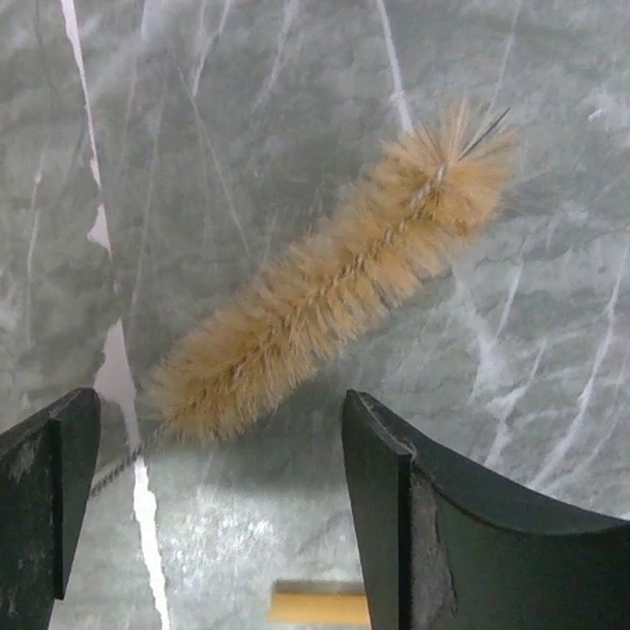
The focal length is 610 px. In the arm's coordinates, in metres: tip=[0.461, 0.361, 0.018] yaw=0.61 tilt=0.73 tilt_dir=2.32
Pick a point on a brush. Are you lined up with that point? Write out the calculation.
Brush: pixel (418, 208)
Spot straight below the gripper: (223, 401)
Offset right in the image ≈ 0.047 m
Offset up in the image ≈ 0.048 m
Image right, in the arm's axes = (cos(yaw), sin(yaw)) = (cos(0.61), sin(0.61)) = (0.820, 0.573)
Image up, in the arm's axes = (-sin(yaw), cos(yaw)) = (-0.573, 0.820)
Move = offset right × image right + offset up × image up = 0.047 × (0.820, 0.573) + 0.048 × (-0.573, 0.820) = (0.011, 0.066) m
Target = tip + move = (0.461, 0.361) + (0.011, 0.066) = (0.472, 0.427) m
Length of the move = √(0.011² + 0.066²) = 0.067 m
Lined up (within 0.02 m)? 0.067 ≥ 0.02, so no
